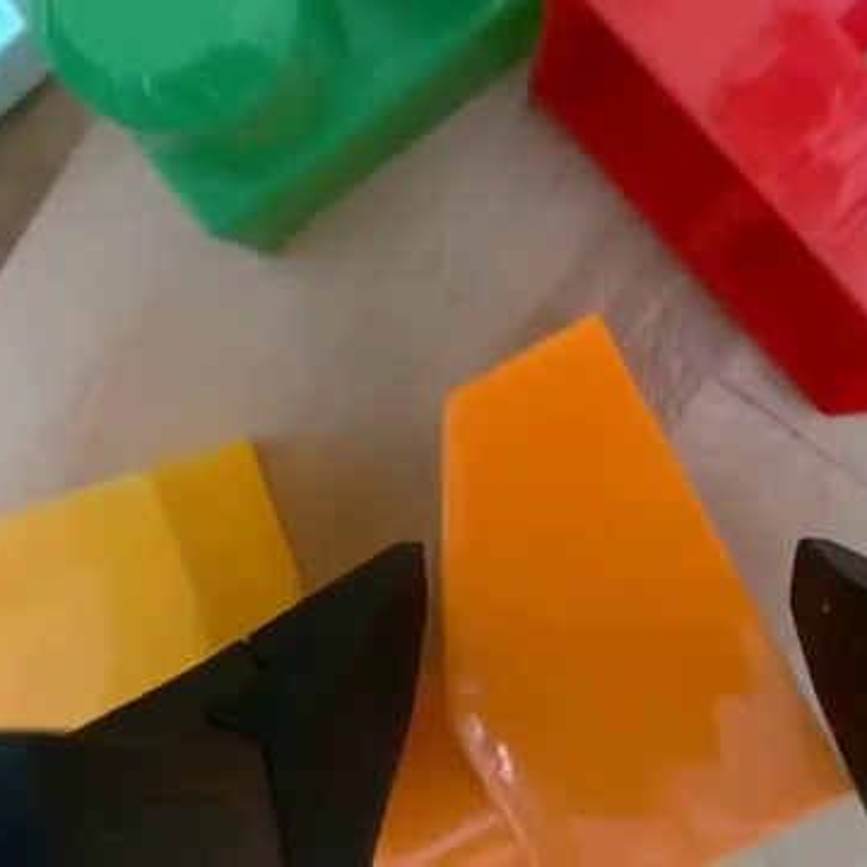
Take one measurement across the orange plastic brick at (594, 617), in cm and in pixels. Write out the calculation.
Physical size ≈ 3.4 cm
Opposite edges: (445, 695), (725, 551)
Apparent size = √((725 − 445)² + (695 − 551)²) = 315 px
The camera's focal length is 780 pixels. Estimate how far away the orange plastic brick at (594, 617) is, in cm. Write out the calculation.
Distance from the camera = focal length × physical size / apparent size = 780 × 3.4 / 315 = 8.4 cm
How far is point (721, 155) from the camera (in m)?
0.08
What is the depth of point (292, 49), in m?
0.08
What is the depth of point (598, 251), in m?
0.11
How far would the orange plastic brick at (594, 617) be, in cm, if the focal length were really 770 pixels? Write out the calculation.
Distance from the camera = focal length × physical size / apparent size = 770 × 3.4 / 315 = 8.3 cm
